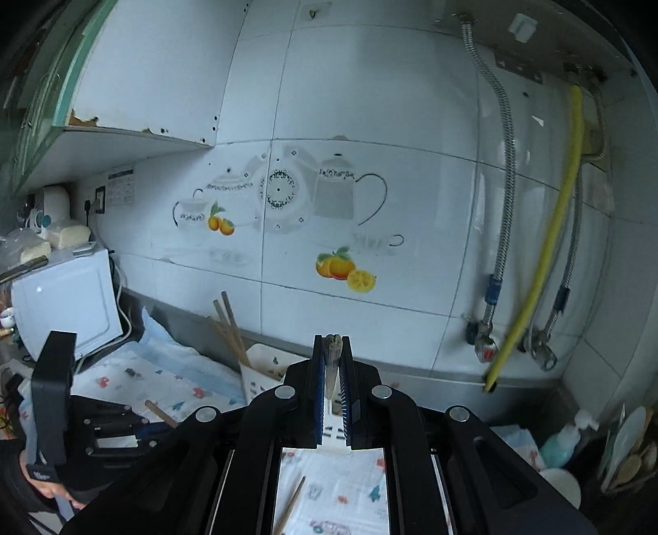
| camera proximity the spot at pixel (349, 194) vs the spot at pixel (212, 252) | spot at pixel (349, 194) |
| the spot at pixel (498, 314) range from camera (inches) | 14.0 |
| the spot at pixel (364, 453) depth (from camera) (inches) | 13.7 |
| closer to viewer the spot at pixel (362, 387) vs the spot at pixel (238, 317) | spot at pixel (362, 387) |
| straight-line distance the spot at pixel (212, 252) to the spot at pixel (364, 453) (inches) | 18.2 |
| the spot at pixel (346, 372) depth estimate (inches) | 3.7 |
